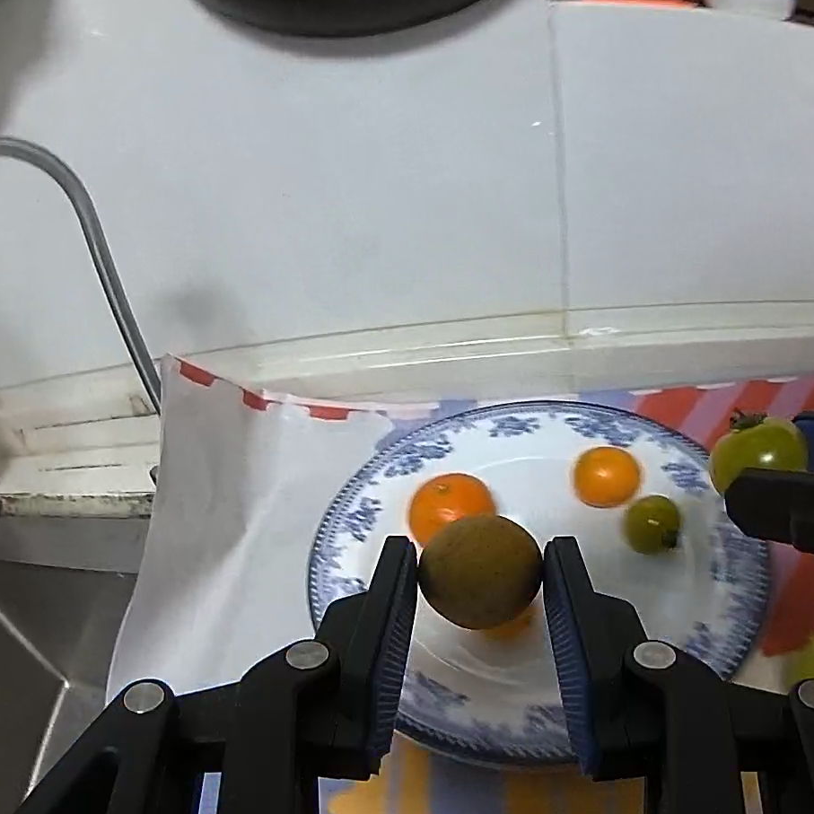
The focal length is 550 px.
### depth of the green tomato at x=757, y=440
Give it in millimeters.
The depth is 140mm.

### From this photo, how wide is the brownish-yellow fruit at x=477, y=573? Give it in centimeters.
About 2.5cm, judging by the image.

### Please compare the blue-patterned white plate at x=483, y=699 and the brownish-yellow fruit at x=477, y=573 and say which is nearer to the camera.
The brownish-yellow fruit.

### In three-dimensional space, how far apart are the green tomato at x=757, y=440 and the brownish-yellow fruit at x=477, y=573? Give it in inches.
~3.4in

